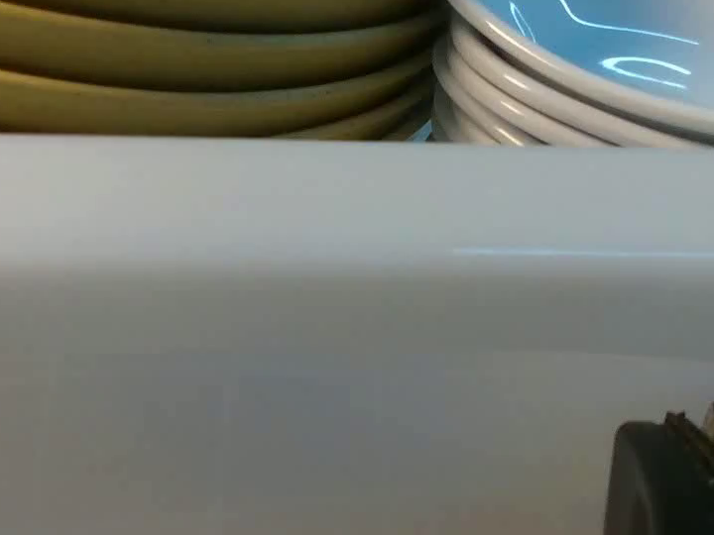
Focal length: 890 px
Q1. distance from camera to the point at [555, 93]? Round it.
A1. The depth is 21 centimeters.

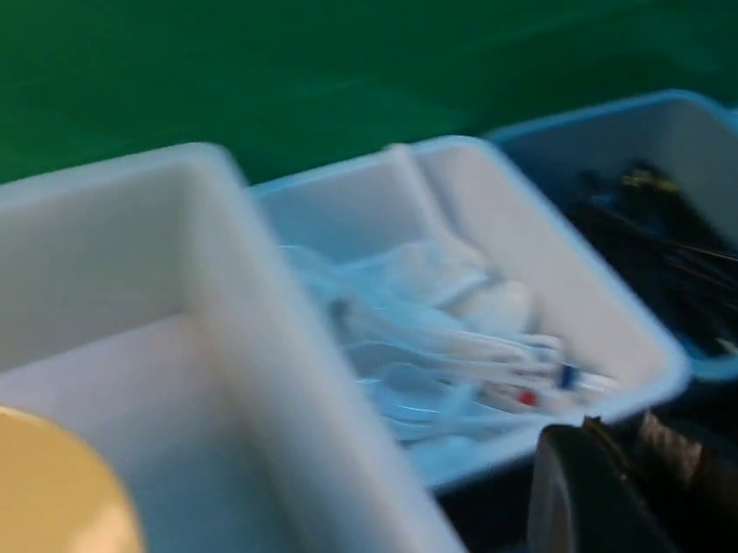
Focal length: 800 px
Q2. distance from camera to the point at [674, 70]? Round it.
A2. The depth is 77 centimeters.

